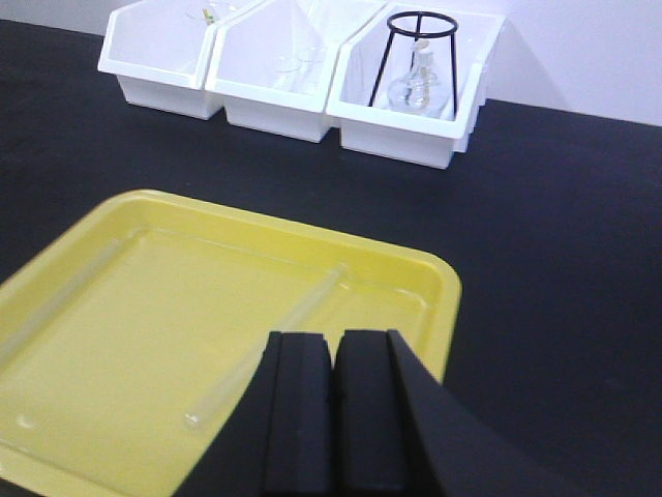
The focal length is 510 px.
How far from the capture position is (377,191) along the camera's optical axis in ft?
1.83

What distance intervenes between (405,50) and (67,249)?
16.57 inches

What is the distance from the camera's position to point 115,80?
0.78 meters

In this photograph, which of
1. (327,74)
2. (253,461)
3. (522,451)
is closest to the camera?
(253,461)

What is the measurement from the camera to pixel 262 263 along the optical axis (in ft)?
1.51

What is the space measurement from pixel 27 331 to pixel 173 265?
121mm

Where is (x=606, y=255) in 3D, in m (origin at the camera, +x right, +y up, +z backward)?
(0.256, -0.020, -0.481)

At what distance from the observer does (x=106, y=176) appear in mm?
571

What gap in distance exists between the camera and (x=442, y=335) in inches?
14.19

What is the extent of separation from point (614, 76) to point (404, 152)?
310 millimetres

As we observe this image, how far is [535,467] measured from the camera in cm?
7.1

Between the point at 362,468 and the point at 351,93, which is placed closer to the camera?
the point at 362,468

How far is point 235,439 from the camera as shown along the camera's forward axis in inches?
3.10

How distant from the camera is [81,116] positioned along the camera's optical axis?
2.240 ft

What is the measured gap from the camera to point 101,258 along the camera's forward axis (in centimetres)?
45.8

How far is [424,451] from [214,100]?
0.66m

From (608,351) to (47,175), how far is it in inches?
22.73

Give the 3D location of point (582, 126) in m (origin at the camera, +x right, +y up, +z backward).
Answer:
(0.332, 0.141, -0.681)

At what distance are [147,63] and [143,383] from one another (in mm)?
512

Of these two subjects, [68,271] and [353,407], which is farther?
[68,271]

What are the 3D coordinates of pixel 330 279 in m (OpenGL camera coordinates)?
(-0.001, -0.040, -0.443)

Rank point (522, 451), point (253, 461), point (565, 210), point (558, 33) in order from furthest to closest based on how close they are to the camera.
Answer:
point (558, 33) > point (565, 210) > point (522, 451) > point (253, 461)

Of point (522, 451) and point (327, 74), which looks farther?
point (327, 74)
